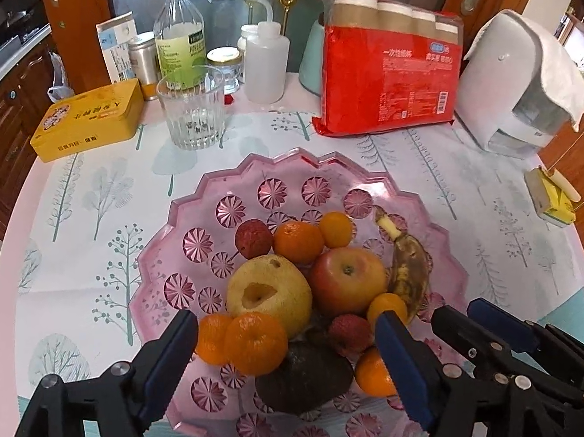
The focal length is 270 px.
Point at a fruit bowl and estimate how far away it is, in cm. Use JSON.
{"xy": [187, 263], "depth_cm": 21.5}
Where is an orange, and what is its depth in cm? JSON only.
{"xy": [256, 339], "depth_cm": 15.4}
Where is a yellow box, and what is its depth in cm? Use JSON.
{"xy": [103, 115], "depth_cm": 28.4}
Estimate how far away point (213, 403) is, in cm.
16.8
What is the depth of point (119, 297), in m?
0.236
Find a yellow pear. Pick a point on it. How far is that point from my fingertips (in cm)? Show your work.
Where the fingertips would meet: pixel (282, 313), depth ≈ 13.1 cm
Yellow pear: pixel (268, 285), depth ≈ 19.9 cm
Ahead = object depth − fingertip depth = 19.9 − 13.1 = 6.8 cm
Right of the fingertips ≈ -1.0 cm
Down from the fingertips ≈ -0.3 cm
Distance = √(ahead² + right² + down²) = √(6.8² + (-1.0)² + (-0.3)²) = 6.9 cm
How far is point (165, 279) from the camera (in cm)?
19.7
